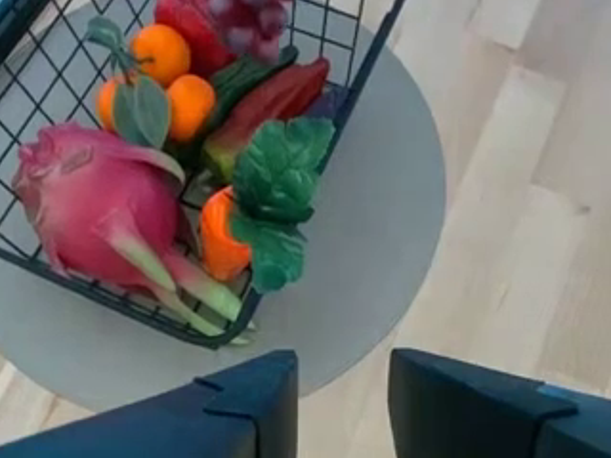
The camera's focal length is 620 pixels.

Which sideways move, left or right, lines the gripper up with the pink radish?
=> left
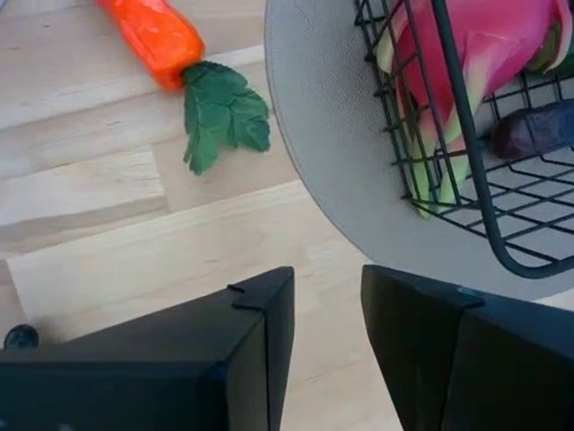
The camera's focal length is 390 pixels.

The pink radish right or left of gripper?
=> right
